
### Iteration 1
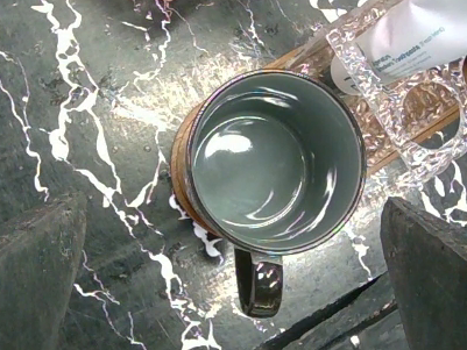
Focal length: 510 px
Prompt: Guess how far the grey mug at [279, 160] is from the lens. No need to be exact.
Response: 324mm.


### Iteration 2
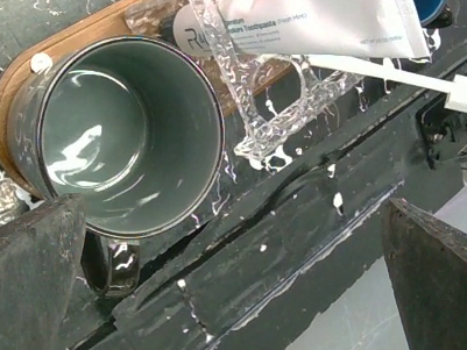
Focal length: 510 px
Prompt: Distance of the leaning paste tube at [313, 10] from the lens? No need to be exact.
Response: 209mm.

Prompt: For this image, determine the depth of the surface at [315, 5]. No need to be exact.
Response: 208mm.

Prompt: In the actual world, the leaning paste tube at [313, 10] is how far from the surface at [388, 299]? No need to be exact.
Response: 395mm.

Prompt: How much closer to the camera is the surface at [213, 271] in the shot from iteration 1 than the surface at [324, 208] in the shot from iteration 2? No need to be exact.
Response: 109mm.

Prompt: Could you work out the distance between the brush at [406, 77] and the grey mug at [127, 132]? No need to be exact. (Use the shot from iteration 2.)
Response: 167mm.

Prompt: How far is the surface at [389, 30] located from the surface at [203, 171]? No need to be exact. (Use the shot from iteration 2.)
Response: 110mm.

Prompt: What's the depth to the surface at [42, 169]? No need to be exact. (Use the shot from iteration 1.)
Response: 335mm.

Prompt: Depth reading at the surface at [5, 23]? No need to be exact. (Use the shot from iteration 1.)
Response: 334mm.

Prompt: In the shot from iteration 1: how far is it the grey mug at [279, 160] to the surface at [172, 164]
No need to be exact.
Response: 70mm.

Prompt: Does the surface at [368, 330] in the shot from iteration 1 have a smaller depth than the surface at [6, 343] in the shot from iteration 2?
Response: No.

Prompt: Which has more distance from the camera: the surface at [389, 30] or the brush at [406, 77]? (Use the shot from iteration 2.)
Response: The brush at [406, 77].

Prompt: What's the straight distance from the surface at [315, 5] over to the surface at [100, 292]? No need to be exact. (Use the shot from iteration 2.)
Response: 164mm.

